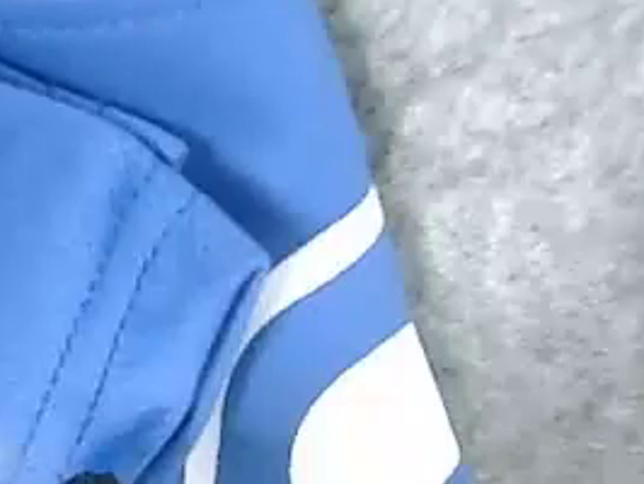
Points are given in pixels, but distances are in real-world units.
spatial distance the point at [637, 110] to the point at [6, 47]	8 centimeters.
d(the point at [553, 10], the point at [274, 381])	6 centimeters.
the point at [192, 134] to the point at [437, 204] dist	4 centimeters.
